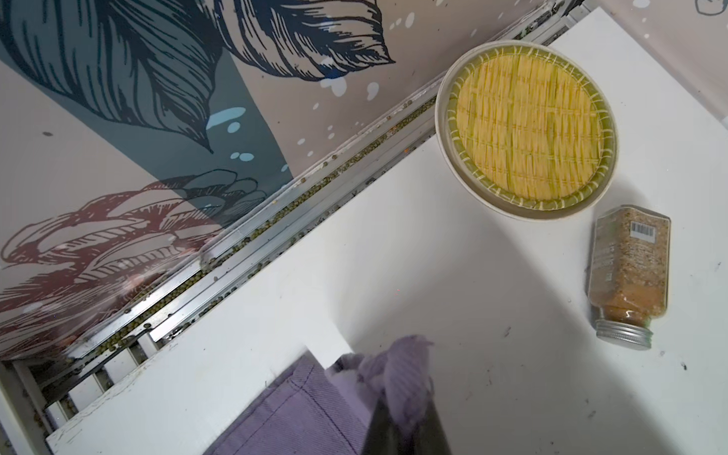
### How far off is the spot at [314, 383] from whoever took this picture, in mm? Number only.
299

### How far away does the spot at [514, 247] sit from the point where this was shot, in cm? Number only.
32.6

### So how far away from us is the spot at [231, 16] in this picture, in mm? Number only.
195

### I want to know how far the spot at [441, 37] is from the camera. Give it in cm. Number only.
35.7

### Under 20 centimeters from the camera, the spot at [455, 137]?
no

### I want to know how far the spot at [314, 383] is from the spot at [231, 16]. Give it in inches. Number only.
10.2

